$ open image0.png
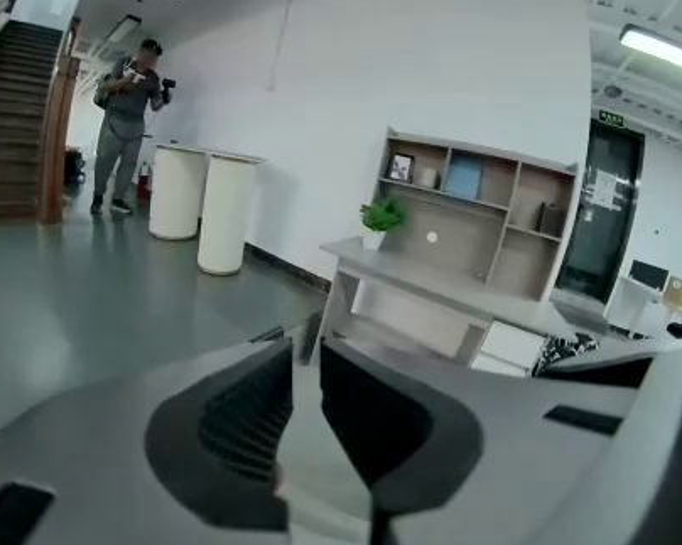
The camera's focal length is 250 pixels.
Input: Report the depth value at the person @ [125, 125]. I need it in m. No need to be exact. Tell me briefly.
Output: Roughly 1.6 m.
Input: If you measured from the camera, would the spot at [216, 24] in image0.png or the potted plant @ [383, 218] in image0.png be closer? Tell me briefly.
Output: Closer: the potted plant @ [383, 218] in image0.png
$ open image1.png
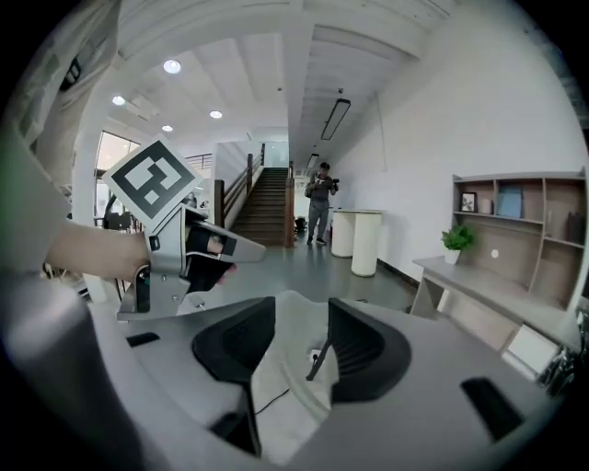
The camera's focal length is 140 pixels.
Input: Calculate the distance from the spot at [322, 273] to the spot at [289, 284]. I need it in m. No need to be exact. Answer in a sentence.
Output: The distance is about 0.5 m.
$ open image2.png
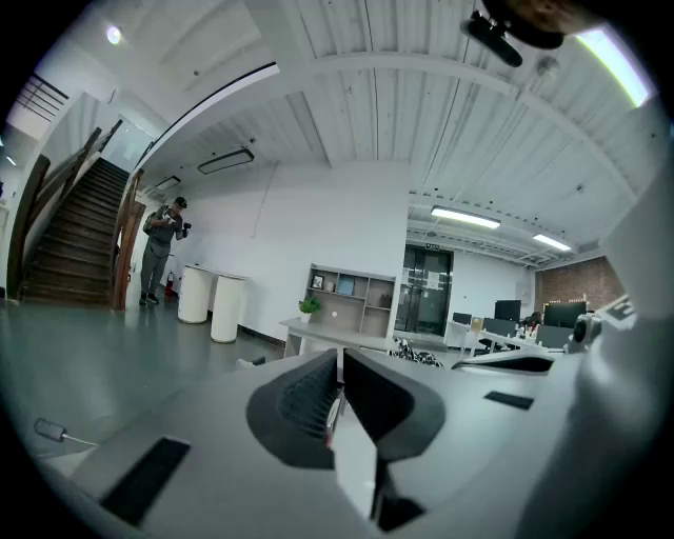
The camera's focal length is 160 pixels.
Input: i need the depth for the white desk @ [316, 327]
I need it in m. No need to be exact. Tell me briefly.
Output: 1.4 m or so.
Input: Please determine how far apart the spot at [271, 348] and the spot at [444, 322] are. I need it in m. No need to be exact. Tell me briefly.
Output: Best guess: 4.0 m.
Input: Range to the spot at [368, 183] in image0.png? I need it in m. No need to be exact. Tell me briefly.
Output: About 1.4 m from the camera.
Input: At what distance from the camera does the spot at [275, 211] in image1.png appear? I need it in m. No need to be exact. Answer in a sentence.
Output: It's about 3.7 m away.
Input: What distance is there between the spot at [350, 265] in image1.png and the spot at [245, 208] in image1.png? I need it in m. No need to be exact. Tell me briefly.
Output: Just about 3.1 m.
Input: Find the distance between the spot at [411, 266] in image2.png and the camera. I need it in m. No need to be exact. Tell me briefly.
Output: Maybe 4.0 m.
